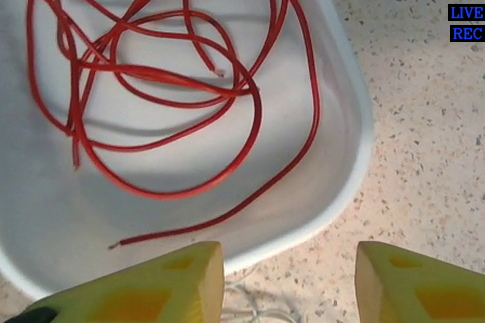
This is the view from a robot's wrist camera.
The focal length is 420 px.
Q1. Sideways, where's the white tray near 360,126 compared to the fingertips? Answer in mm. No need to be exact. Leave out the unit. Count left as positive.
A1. -29

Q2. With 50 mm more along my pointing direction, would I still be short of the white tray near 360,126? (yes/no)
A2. Yes.

